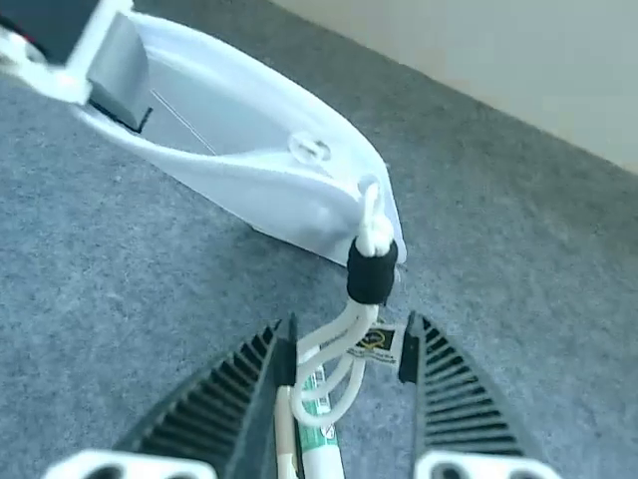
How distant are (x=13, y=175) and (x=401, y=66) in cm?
40.6

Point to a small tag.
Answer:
[378,344]

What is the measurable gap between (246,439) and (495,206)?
34.1cm

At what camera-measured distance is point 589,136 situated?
43.0 centimetres

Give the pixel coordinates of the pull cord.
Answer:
(334, 353)

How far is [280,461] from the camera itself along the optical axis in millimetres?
236

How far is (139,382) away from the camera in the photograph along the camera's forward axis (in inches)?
10.58

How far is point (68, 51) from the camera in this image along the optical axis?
12.5 centimetres

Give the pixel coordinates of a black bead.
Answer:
(371, 272)

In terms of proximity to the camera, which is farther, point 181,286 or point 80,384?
point 181,286

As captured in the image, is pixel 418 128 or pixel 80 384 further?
pixel 418 128

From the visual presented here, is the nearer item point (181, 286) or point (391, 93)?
point (181, 286)

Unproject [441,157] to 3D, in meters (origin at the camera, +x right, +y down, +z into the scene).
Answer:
(0.103, -0.077, 0.419)

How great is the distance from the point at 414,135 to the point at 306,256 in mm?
184

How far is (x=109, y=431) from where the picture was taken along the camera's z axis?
250 millimetres

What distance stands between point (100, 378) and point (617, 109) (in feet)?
1.508

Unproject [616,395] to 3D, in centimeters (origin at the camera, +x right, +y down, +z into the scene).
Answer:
(17.6, 9.6, 27.7)

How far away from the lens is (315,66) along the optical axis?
515 millimetres

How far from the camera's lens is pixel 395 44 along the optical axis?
53.1 centimetres

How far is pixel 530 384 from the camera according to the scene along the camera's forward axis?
0.916ft
